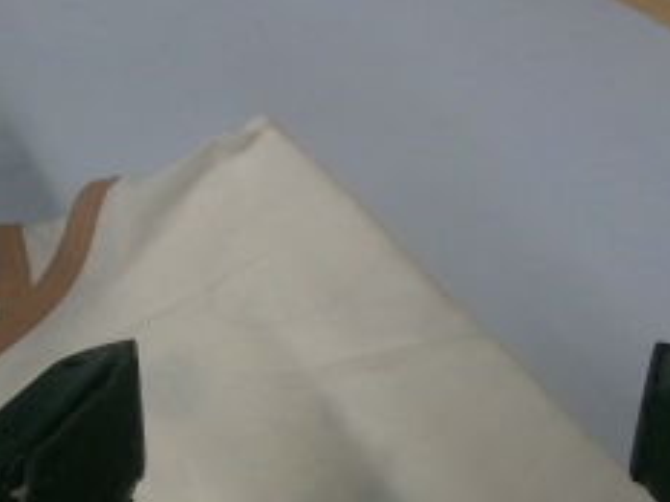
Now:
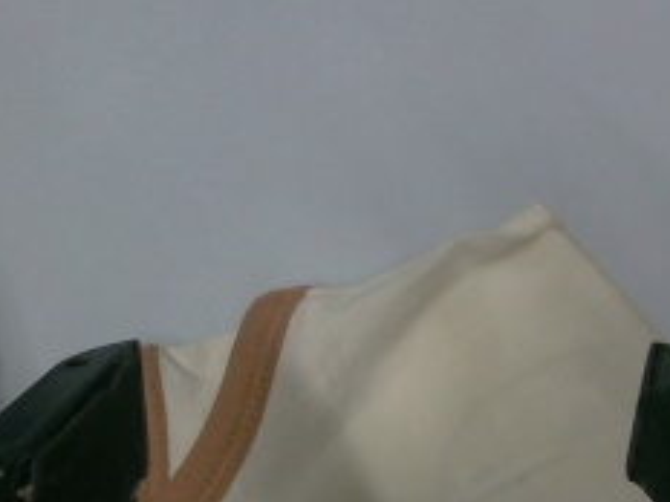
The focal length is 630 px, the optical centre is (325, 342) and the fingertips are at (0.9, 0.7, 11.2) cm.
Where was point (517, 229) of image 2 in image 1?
[248, 130]
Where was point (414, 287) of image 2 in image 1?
[184, 175]
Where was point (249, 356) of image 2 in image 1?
[79, 225]
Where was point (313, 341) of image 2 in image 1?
[118, 218]
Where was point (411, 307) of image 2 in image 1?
[182, 186]
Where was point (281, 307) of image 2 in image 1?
[99, 191]
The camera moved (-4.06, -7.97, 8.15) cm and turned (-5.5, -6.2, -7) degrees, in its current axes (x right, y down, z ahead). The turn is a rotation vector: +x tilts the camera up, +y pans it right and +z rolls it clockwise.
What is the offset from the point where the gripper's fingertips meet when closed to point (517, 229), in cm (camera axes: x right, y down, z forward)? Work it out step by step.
Match in image 1: (248, 130)
Lens distortion: small
Without the rotation = (248, 130) rotated by (5.5, 6.2, 7) degrees = (346, 58)
Shift in x = 346 - 517 = -171 px
Pixels from centre = 346 - 325 = 21 px
Depth = (focal length × move right - pixels from centre × move ahead) / shift = (630 × (-4.06) - 21 × 8.15) / (-171) = (-2557.8 - 171.15) / (-171) = -2728.95 / (-171) = 16.0 cm
Right of the camera = (x - centre x) × depth / focal length = (517 - 325) × 16.0 / 630 = 4.9 cm
Down from the camera = (y - centre y) × depth / focal length = (229 - 342) × 16.0 / 630 = -2.9 cm
From the fingertips = (right, down, depth) - fingertips = (4.9, -2.9, 16.0) - (0.9, 0.7, 11.2) = (4.0, -3.6, 4.8) cm
Between the fingers? no
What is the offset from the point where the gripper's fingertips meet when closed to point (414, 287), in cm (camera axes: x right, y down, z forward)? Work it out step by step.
Match in image 1: (184, 175)
Lens distortion: small
Without the rotation = (184, 175) rotated by (5.5, 6.2, 7) degrees = (276, 100)
Shift in y = 100 - 287 = -187 px
Pixels from centre = 100 - 342 = -242 px
Depth = (focal length × move down - pixels from centre × move ahead) / shift = (630 × (-7.97) - (-242) × 8.15) / (-187) = (-5021.1 - (-1972.3)) / (-187) = -3048.8 / (-187) = 16.3 cm
Right of the camera = (x - centre x) × depth / focal length = (414 - 325) × 16.3 / 630 = 2.3 cm
Down from the camera = (y - centre y) × depth / focal length = (287 - 342) × 16.3 / 630 = -1.4 cm
From the fingertips = (right, down, depth) - fingertips = (2.3, -1.4, 16.3) - (0.9, 0.7, 11.2) = (1.4, -2.1, 5.1) cm
Between the fingers? no
